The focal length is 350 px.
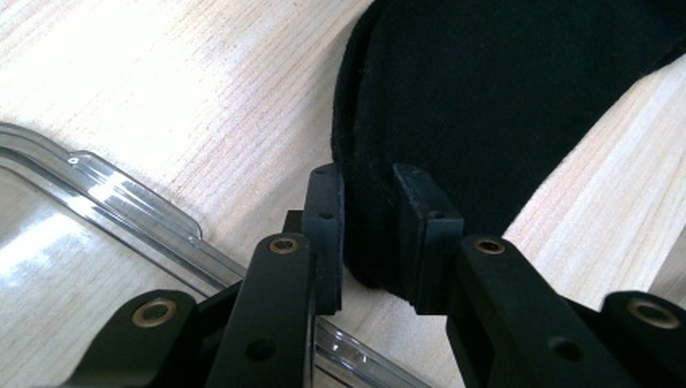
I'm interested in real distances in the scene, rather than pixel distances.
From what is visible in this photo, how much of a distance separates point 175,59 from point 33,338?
0.090m

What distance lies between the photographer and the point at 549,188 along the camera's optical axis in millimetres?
126

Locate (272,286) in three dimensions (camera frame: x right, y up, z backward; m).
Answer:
(-0.012, -0.016, -0.061)

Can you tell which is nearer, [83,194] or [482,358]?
[482,358]

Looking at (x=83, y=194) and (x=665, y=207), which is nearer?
(x=83, y=194)

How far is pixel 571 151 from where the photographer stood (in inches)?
4.99

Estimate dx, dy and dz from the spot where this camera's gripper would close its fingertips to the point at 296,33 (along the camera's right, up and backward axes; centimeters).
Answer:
(-2.5, 5.7, -0.7)

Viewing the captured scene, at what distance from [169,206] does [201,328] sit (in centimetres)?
5.3

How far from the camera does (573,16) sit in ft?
0.400

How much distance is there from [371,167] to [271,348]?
5.8cm

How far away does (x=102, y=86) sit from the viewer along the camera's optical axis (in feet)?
0.349

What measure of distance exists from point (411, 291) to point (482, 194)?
0.045 m

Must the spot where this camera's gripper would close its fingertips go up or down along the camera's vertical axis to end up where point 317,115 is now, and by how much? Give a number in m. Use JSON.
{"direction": "up", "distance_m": 0.028}

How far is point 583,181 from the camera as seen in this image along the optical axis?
0.425 ft

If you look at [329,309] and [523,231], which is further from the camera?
[523,231]

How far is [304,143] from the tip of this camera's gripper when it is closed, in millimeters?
29

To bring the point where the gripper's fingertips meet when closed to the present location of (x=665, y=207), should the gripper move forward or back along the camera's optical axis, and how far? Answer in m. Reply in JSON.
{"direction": "forward", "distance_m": 0.022}

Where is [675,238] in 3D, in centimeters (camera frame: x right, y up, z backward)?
(12.7, -1.7, -13.3)

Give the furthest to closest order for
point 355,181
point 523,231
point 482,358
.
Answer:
point 523,231
point 355,181
point 482,358

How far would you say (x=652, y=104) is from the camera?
0.456 feet

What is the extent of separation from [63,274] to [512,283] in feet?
0.377

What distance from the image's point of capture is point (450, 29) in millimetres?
112

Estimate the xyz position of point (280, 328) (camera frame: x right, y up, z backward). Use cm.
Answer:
(-0.9, -2.0, -5.3)

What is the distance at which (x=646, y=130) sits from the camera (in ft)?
0.450

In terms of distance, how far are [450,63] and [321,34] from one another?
0.045 meters

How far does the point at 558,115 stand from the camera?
11.8 cm

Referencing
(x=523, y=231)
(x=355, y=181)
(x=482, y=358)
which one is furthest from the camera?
(x=523, y=231)
